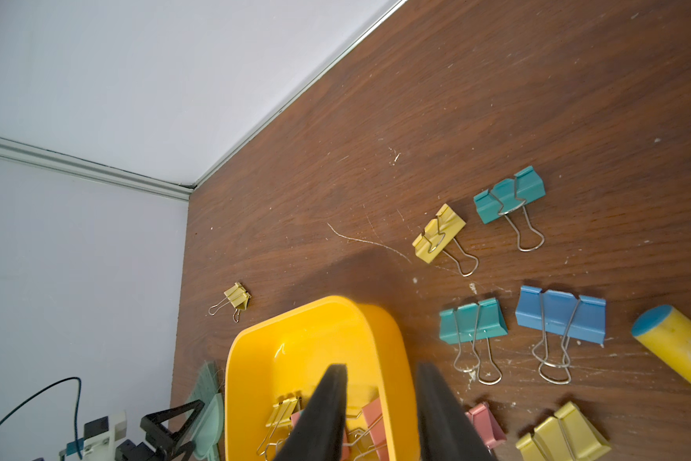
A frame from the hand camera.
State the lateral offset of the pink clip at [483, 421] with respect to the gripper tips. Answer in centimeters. 8.9 to the right
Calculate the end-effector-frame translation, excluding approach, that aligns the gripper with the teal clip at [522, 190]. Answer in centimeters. 12.2 to the right and 2.1 up
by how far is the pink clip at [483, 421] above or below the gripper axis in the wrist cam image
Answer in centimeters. 12.6 down
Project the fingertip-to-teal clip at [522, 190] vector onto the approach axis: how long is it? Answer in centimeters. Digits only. 13.9
